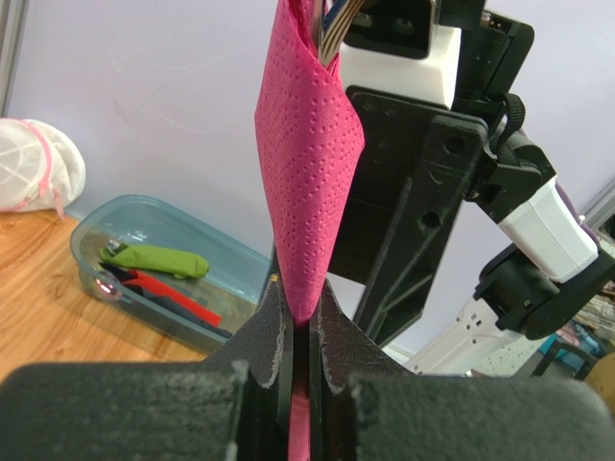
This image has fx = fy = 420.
How far away does the point at (592, 63) sit from the point where this was shot? (Unit: m) Just the number.
Answer: 0.661
From the camera, how far is the point at (189, 266)? (Unit: m) Just the number.
Answer: 0.762
Estimate the distance that separates the point at (189, 266) and the point at (601, 273). (Unit: m) Just the number.
Answer: 0.619
which of the point at (52, 155) and the point at (507, 173) does the camera see from farther away
Answer: point at (52, 155)
